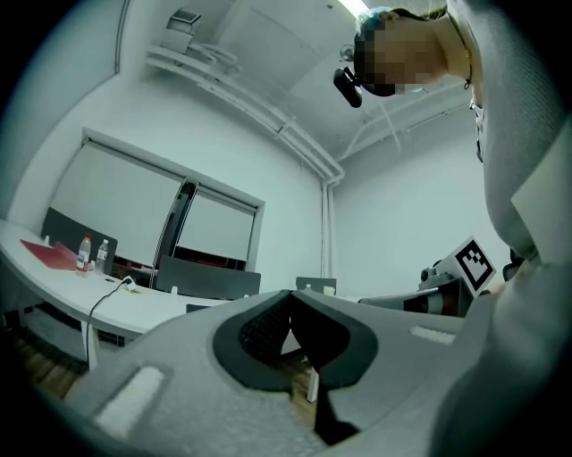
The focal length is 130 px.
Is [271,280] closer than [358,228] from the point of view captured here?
Yes

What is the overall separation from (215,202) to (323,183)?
1.89 meters

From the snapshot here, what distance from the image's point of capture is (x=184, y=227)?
104.2 cm

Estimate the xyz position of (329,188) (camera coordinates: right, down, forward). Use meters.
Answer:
(0.812, -0.706, 2.449)

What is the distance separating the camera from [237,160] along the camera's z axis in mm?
1345

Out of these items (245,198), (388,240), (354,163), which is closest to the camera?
(245,198)

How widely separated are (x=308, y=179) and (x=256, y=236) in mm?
1395

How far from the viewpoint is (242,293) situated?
39.45 inches

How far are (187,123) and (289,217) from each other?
5.189 ft

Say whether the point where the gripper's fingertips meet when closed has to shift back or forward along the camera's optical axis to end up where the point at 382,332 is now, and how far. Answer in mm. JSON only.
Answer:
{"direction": "back", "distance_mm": 66}

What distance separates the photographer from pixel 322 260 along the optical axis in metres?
1.93

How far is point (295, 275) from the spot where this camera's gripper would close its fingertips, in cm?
151.5

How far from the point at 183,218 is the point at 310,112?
2474mm

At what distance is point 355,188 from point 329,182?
1.568 feet

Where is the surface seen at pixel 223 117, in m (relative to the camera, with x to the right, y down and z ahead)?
(-0.788, -1.370, 1.336)

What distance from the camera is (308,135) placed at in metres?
1.61

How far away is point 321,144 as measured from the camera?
2.48 m

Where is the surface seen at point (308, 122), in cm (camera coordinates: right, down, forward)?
(40.4, -188.2, 208.8)

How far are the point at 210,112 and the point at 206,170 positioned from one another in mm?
898

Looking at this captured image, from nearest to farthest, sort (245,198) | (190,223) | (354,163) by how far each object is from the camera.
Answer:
(190,223)
(245,198)
(354,163)

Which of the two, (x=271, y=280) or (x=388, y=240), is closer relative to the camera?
(x=271, y=280)

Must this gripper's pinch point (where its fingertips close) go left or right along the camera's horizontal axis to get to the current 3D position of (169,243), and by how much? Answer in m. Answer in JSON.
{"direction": "left", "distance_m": 1.015}

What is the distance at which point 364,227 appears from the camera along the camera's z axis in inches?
74.15

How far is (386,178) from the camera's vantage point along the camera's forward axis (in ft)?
5.98

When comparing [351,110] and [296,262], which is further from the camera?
[351,110]

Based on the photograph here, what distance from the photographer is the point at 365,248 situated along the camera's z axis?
5.784 feet

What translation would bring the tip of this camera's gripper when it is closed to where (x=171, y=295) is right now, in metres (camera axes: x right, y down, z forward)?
(-0.754, 0.402, 0.546)
